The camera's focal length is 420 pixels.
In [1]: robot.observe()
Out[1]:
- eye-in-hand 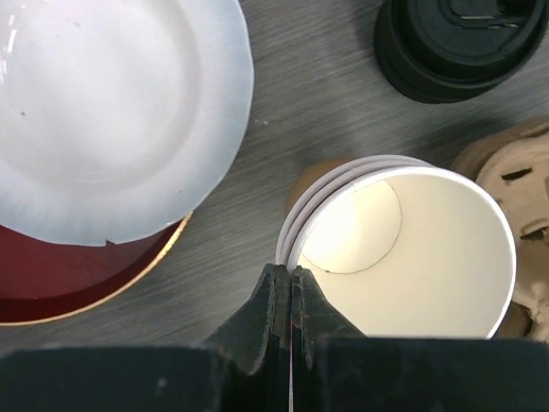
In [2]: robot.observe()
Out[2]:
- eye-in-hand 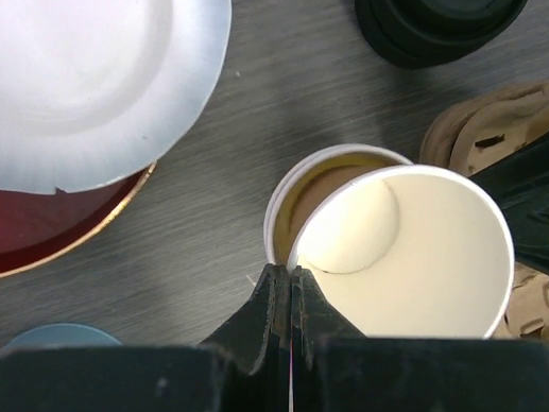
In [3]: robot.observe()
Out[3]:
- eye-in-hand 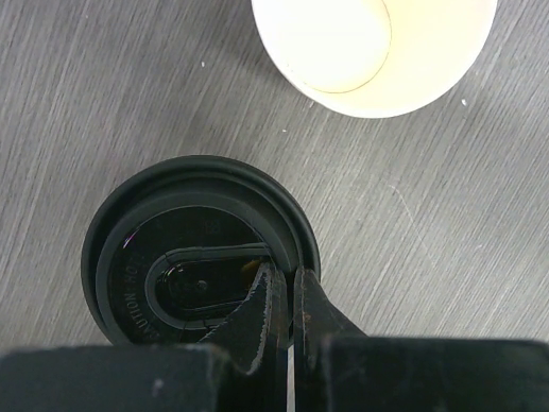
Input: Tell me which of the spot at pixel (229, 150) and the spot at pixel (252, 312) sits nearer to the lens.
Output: The spot at pixel (252, 312).
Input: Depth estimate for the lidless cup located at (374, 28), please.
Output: Roughly 9 in.
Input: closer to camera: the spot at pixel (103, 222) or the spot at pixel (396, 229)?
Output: The spot at pixel (103, 222).
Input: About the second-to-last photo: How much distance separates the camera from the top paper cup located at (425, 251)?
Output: Roughly 8 in.
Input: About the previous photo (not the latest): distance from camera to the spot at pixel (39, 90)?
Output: Roughly 10 in.
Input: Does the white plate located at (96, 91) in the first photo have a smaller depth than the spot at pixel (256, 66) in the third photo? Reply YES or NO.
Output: NO.
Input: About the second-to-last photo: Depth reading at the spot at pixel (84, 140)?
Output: Roughly 10 in.
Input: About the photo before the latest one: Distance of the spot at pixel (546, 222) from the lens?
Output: Roughly 6 in.
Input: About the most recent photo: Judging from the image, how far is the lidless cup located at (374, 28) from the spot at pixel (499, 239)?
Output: Roughly 6 in.
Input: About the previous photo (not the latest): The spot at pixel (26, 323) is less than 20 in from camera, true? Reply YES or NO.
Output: YES.
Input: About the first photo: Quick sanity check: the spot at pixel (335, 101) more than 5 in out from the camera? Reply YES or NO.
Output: YES.
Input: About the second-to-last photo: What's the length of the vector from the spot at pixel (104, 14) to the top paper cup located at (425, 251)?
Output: Roughly 9 in.
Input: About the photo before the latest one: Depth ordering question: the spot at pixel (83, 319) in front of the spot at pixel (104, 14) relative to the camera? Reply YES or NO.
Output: NO.
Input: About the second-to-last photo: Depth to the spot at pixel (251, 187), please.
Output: Roughly 12 in.
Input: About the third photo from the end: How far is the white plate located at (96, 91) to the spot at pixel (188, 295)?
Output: Roughly 6 in.
